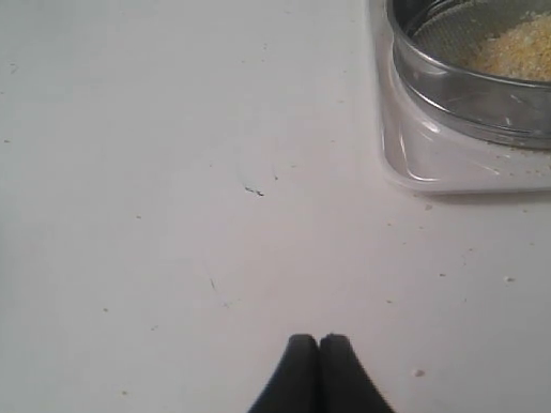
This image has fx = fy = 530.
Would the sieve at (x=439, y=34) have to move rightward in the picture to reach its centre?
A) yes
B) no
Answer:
B) no
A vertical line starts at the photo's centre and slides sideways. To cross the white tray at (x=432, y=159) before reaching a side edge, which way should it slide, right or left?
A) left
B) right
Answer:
B) right
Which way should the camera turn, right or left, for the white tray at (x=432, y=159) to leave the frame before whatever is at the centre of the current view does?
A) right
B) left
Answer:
B) left
